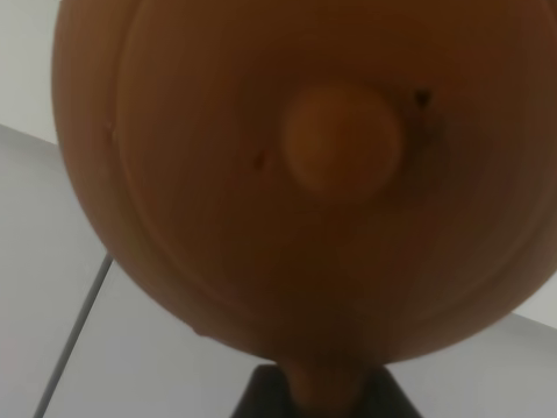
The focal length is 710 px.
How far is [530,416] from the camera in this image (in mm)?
432

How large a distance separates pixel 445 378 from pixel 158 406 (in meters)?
0.18

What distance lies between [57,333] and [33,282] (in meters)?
0.04

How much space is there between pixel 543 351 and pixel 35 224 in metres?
0.32

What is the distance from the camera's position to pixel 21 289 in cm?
44.8

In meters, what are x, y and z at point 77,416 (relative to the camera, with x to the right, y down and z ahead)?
(-0.127, 0.131, 0.459)

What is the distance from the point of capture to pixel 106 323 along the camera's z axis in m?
0.45

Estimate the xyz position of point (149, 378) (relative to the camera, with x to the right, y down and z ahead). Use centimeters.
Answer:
(-8.1, 10.7, 45.2)

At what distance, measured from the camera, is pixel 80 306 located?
0.45 m

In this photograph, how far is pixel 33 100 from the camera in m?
0.40

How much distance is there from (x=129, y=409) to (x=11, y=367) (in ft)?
0.26

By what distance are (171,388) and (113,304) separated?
6.4cm

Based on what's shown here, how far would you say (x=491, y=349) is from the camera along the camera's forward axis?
0.44m

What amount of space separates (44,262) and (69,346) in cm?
5.6

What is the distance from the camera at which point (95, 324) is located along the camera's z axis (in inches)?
17.77

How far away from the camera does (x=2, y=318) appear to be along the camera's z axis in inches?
17.81

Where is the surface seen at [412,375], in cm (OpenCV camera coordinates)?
(8.6, 10.6, 45.2)

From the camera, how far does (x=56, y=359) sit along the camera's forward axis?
456 millimetres
